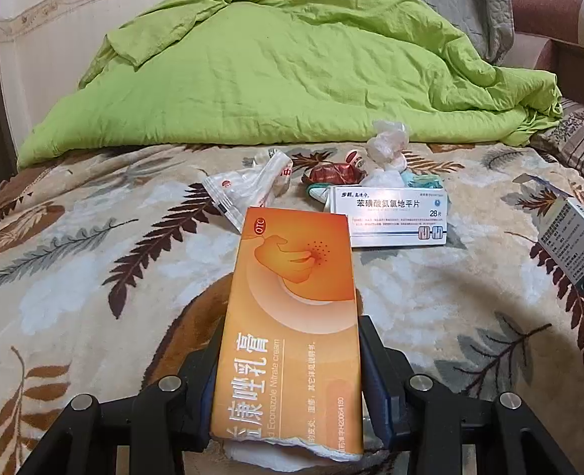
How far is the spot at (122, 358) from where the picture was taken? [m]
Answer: 0.160 metres
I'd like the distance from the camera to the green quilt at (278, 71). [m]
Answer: 0.555 metres
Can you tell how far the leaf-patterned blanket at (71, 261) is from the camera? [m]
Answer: 0.245 metres
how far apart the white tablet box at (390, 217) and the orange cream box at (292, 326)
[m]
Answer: 0.181 metres
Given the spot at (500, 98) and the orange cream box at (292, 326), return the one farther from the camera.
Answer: the spot at (500, 98)
